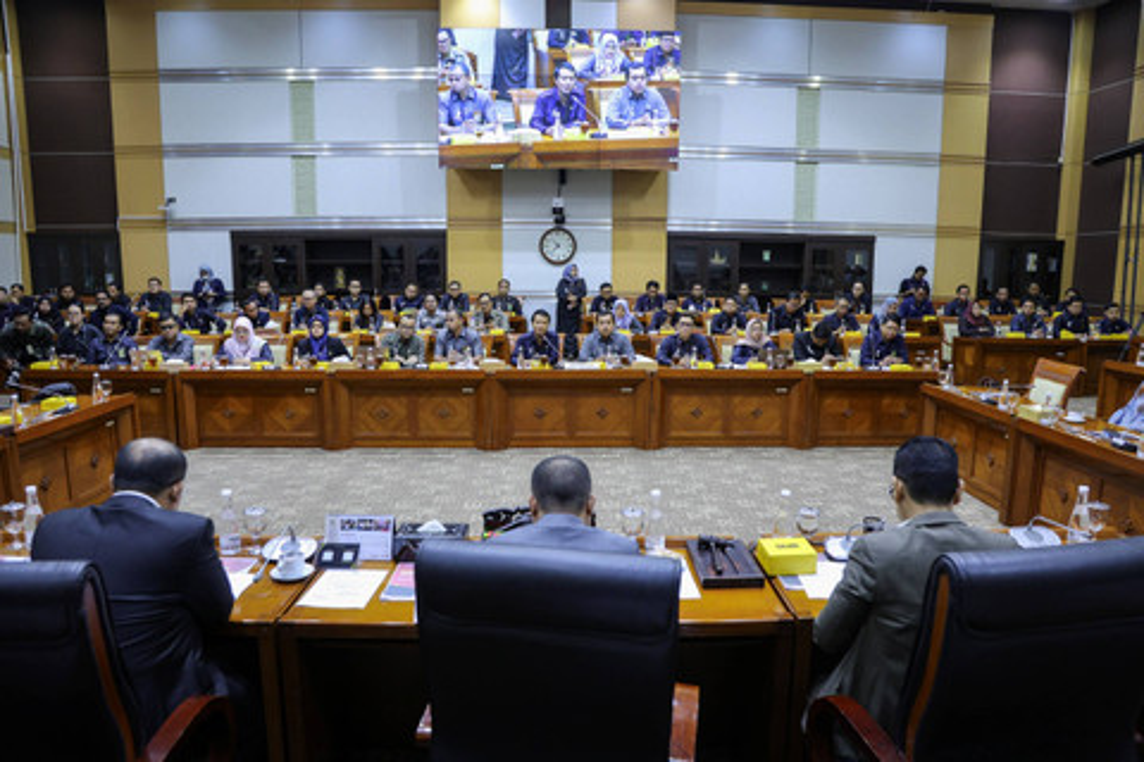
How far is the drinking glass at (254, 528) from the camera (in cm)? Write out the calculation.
Opposite edges: (256, 505), (256, 550)
True span ~ 17.1 cm
Span in the image = 550 - 505 = 45 px
Focal length ~ 750 px
Depth = focal length * true span / span in the image = 750 * 17.1 / 45 = 285.0 cm
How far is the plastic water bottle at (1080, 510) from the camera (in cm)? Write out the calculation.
Opposite edges: (1080, 484), (1080, 542)
True span ~ 21.0 cm
Span in the image = 542 - 484 = 58 px
Depth = focal length * true span / span in the image = 750 * 21.0 / 58 = 271.6 cm
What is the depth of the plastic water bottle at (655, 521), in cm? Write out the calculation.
Opposite edges: (652, 488), (656, 553)
True span ~ 23.6 cm
Span in the image = sqrt((656 - 652)**2 + (553 - 488)**2) = 65 px
Depth = focal length * true span / span in the image = 750 * 23.6 / 65 = 272.3 cm
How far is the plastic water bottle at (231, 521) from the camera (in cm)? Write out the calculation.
Opposite edges: (227, 487), (231, 555)
True span ~ 24.6 cm
Span in the image = sqrt((231 - 227)**2 + (555 - 487)**2) = 68 px
Depth = focal length * true span / span in the image = 750 * 24.6 / 68 = 271.3 cm
